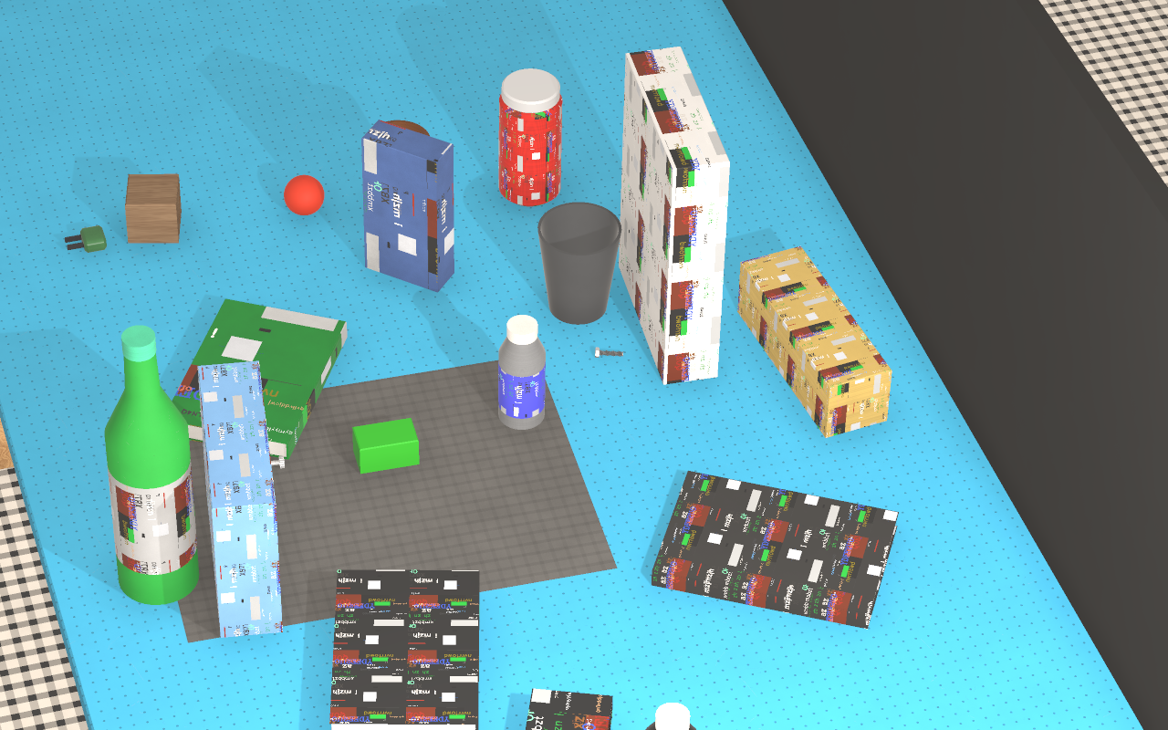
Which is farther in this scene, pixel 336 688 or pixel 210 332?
pixel 210 332

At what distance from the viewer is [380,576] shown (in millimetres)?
3329

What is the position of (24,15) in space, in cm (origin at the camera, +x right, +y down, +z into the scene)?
(-63.2, -39.5, 402.8)

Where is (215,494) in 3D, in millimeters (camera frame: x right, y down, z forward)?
(-331, 116, 3212)

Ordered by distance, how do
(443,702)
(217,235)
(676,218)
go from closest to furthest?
1. (443,702)
2. (676,218)
3. (217,235)

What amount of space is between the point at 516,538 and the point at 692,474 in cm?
18.4

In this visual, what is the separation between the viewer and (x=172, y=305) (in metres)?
3.66

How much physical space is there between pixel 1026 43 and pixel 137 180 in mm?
1013

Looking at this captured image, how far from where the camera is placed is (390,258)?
12.084ft

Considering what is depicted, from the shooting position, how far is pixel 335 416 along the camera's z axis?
3.54 meters

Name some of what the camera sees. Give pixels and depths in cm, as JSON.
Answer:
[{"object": "bottle", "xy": [151, 482], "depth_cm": 323.4}, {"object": "cube", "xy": [153, 208], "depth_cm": 370.0}]

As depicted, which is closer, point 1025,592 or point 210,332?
point 1025,592

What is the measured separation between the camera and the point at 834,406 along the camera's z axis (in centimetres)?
350.2

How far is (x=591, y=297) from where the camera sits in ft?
11.88

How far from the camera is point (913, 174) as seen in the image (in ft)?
11.68

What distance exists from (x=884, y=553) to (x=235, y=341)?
69.7cm

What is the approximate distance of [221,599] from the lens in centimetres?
327.5

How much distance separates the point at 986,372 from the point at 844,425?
0.513 ft
